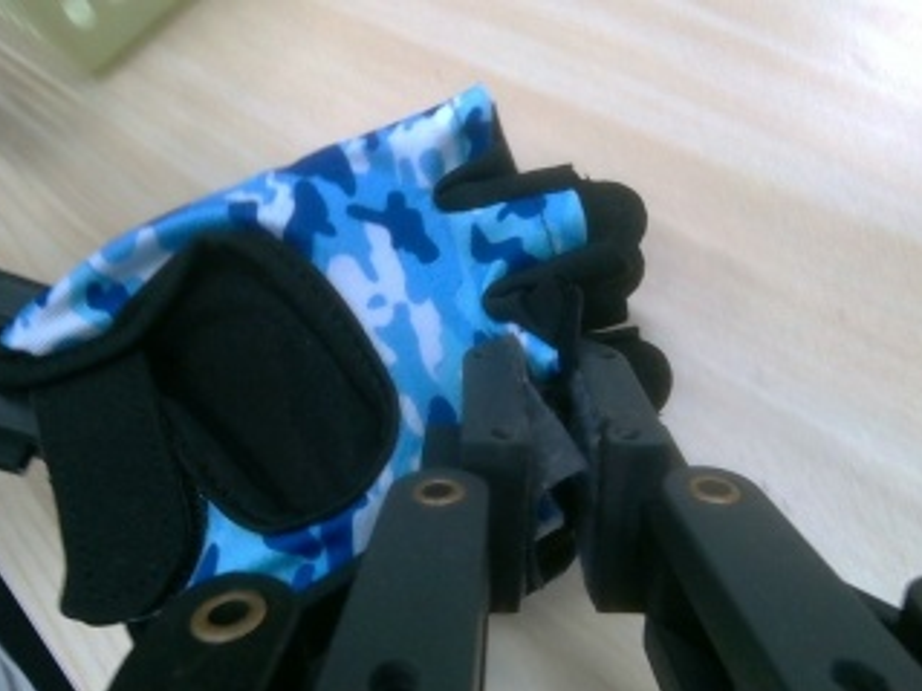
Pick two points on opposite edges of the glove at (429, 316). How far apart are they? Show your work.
Real size: about 9.8 cm
Opposite edges: (52, 481), (643, 224)
Size in the image = sqrt((643 - 52)^2 + (481 - 224)^2) = 644 px
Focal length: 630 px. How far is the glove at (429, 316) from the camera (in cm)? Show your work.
Distance from the camera = focal length * real size / size in the image = 630 * 9.8 / 644 = 9.6 cm
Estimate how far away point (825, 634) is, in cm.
4.9
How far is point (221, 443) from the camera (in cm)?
9.1
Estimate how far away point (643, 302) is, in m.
0.15
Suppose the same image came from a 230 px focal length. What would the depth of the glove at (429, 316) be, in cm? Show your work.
Distance from the camera = focal length * real size / size in the image = 230 * 9.8 / 644 = 3.5 cm
